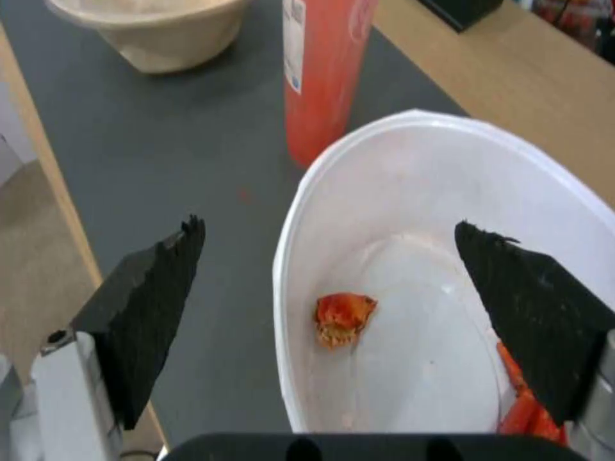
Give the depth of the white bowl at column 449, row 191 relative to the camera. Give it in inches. The camera is 10.0 inches from the white bowl at column 449, row 191.
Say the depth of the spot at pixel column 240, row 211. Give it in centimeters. That's 28.6 centimeters.
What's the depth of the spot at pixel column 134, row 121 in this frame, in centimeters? Approximately 32.3 centimeters.
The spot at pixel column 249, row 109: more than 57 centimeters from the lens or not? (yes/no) No
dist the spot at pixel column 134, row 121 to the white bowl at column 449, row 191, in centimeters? About 31.0 centimeters.
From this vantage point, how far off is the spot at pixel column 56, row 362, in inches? Maybe 2.5 inches.
